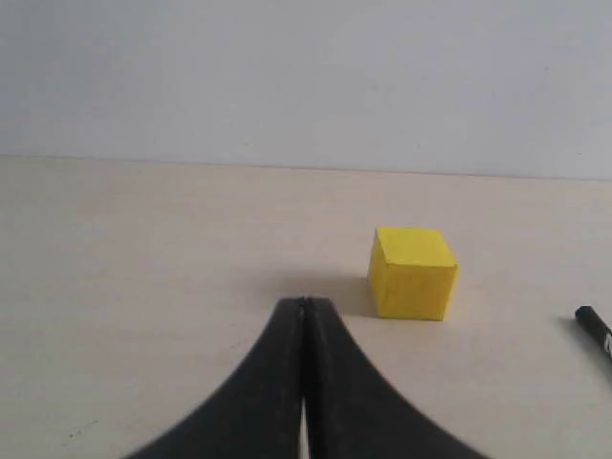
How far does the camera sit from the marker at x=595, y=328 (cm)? 40.5 centimeters
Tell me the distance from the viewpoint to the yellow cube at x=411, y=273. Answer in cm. 39.2 centimeters
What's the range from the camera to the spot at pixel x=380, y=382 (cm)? 8.0 centimeters
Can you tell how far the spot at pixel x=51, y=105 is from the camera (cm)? 64.0 centimeters
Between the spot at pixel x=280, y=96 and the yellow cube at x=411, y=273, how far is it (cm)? 35.2 centimeters
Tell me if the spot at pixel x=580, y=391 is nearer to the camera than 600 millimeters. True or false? True
